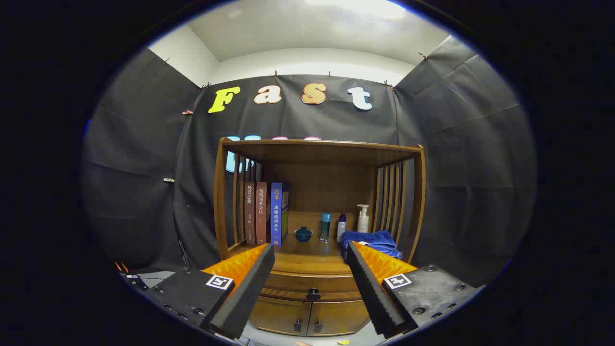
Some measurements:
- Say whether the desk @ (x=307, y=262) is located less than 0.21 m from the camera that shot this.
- No.
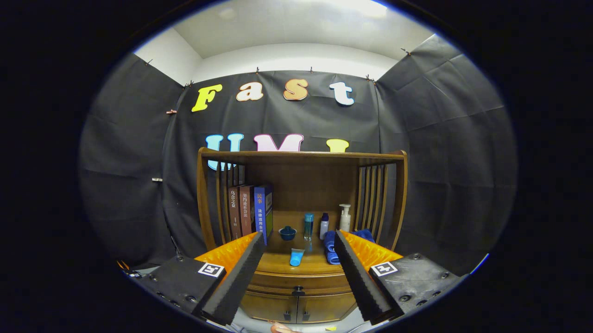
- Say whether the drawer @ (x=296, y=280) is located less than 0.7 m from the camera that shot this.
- Yes.
